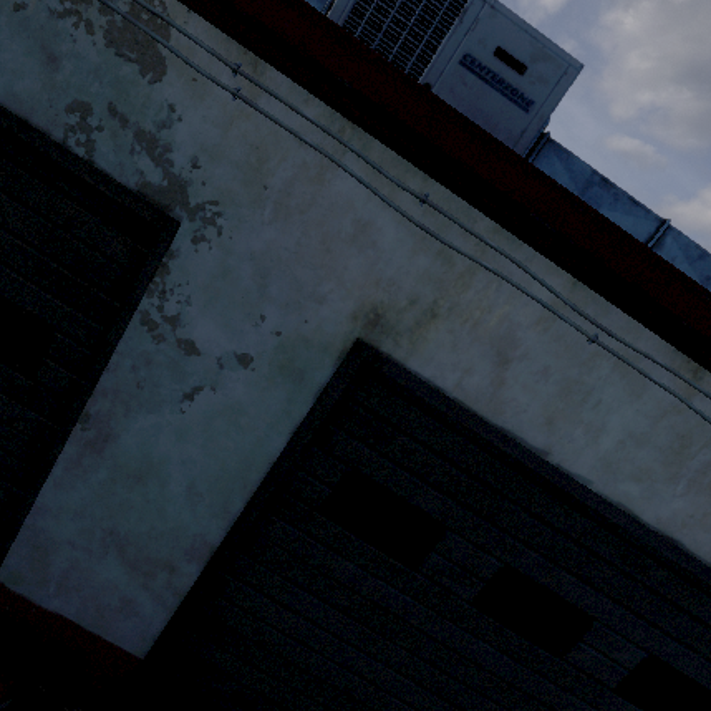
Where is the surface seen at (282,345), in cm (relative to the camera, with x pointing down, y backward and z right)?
(-4, -265, -37)

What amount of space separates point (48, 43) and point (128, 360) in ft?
4.74

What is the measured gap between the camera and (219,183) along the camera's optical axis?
251 cm

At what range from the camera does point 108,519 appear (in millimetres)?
2854

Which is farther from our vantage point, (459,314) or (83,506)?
(83,506)

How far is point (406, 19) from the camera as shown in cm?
325

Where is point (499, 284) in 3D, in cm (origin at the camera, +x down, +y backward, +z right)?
(-33, -259, 67)

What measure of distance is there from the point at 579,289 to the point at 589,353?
0.32 metres

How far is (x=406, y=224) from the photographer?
254 centimetres

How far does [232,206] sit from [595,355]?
1.88m

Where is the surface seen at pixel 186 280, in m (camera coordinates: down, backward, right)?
(-0.36, -2.59, -0.84)

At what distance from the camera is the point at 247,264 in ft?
8.46

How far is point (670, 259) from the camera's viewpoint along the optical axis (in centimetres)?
377

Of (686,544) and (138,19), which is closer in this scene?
(138,19)

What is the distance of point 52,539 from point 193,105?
244 centimetres

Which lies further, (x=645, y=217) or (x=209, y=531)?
(x=645, y=217)

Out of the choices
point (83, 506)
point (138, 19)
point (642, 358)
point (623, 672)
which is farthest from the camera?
point (623, 672)

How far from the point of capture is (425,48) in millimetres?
3263

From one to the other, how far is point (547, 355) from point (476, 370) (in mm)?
347

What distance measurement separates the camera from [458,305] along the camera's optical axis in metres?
2.61

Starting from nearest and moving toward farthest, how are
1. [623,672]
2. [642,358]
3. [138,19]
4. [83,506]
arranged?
[138,19] < [642,358] < [83,506] < [623,672]

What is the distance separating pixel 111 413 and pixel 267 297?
105 cm

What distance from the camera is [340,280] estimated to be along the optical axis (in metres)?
2.59
